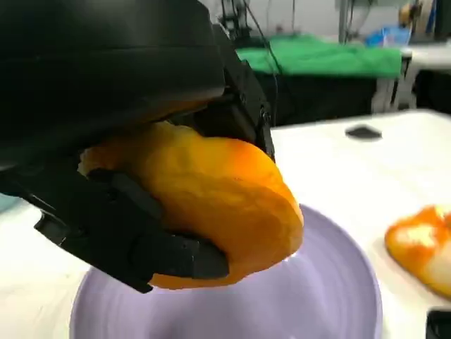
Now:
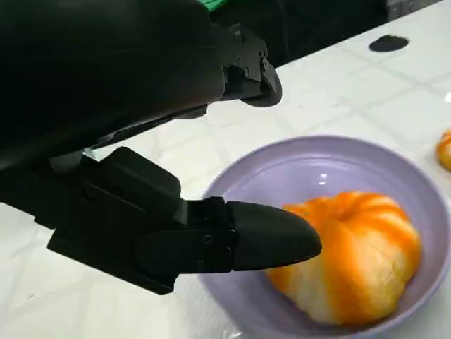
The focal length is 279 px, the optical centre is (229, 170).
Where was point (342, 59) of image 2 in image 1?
[319, 138]
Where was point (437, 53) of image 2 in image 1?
[406, 151]
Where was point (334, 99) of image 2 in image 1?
[301, 170]
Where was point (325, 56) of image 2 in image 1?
[305, 132]
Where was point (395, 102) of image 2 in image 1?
[359, 185]
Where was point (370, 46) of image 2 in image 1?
[346, 132]
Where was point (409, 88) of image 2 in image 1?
[374, 175]
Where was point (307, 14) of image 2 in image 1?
[299, 95]
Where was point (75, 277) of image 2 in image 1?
out of view
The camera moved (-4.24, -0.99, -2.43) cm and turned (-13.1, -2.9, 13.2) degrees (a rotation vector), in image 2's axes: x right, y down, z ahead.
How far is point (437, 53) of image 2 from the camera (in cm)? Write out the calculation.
Same point in image 1: (406, 151)
Lens distortion: too large to triangulate
Estimated depth ≈ 40.5 cm
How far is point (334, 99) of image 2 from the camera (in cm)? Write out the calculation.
Same point in image 1: (301, 170)
Lens distortion: small
Corrected for the turn = (301, 170) rotated by (13.1, 2.9, -13.2) degrees = (309, 86)
Parallax in x = 309 − 334 = -25 px
Pixels from centre = 309 − 229 = 80 px
Depth = (focal length × move right − pixels from centre × move ahead) / parallax = (279 × (-4.24) − 80 × (-2.43)) / (-25) = (-1182.96 − (-194.4)) / (-25) = -988.56 / (-25) = 39.5 cm
